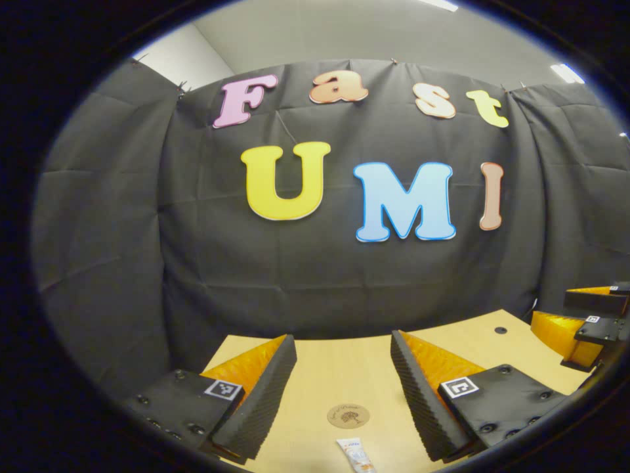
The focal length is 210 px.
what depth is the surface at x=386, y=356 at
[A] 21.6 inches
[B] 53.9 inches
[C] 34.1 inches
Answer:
[A]
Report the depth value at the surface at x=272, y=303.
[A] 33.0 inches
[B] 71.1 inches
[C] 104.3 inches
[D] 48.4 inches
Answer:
[A]
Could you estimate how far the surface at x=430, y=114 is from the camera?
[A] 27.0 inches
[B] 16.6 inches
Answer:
[A]
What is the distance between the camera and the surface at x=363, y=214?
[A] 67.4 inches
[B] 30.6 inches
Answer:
[B]
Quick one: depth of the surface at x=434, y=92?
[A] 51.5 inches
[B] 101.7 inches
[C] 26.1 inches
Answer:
[C]
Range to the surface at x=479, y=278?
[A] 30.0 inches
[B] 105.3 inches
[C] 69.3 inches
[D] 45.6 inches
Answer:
[A]
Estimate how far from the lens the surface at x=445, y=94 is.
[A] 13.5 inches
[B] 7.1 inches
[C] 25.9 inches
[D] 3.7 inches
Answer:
[C]
